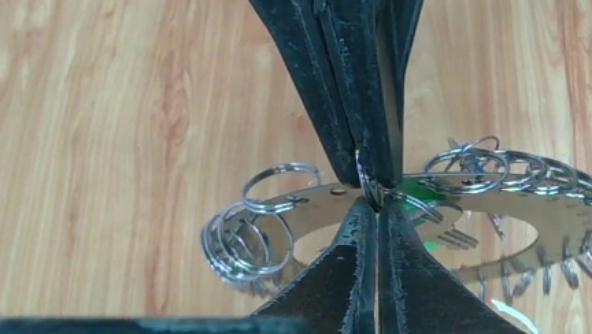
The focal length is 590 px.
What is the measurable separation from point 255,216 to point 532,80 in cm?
28.0

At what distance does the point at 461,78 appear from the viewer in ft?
1.334

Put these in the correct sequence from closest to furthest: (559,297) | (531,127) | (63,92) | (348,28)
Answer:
(348,28) → (559,297) → (531,127) → (63,92)

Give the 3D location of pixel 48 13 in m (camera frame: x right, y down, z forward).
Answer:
(-0.218, -0.139, 0.560)

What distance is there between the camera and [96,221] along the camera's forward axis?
48.2 centimetres

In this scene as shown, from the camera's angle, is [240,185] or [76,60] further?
[76,60]

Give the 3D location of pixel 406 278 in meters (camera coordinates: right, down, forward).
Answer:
(0.018, 0.018, 0.094)

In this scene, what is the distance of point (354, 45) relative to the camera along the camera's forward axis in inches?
4.64

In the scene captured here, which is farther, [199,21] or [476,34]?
[199,21]

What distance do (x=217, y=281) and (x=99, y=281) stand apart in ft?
0.313

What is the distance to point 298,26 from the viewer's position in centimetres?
11.8

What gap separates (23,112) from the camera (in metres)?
0.537

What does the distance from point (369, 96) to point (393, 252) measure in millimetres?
35

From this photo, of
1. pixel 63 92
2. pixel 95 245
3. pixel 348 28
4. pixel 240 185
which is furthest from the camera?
pixel 63 92

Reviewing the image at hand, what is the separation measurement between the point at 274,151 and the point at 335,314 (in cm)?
36.5

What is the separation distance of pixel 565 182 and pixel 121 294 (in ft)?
1.211

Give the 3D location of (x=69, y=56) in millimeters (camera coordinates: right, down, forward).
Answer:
(-192, -96, 537)

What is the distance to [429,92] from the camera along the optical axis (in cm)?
41.3

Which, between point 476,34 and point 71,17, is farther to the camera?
point 71,17

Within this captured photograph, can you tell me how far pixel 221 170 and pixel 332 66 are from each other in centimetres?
33.9

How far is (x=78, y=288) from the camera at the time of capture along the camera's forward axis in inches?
18.55

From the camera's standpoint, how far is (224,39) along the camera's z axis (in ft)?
1.595

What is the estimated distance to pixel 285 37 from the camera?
120mm
